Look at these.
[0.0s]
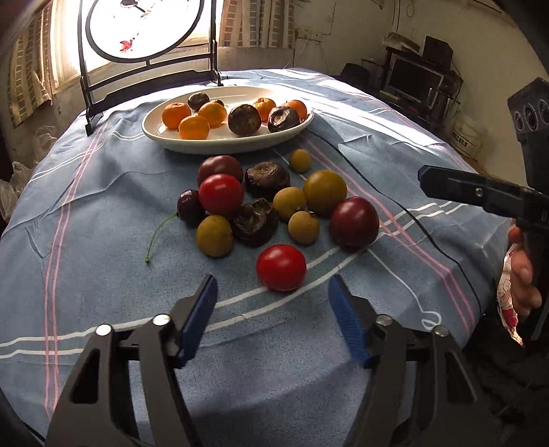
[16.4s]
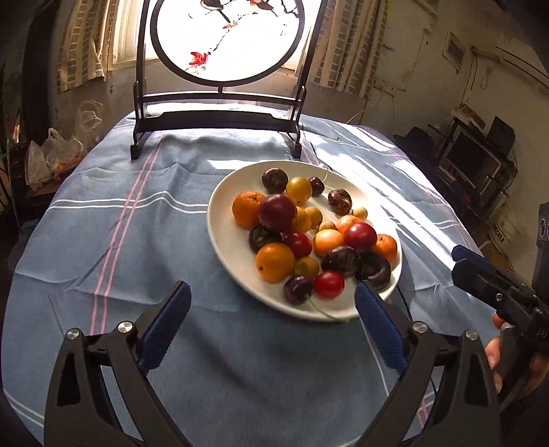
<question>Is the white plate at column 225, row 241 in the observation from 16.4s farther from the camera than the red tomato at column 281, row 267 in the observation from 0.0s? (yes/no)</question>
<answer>Yes</answer>
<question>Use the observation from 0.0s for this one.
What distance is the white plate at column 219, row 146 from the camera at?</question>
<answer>About 7.9 in</answer>
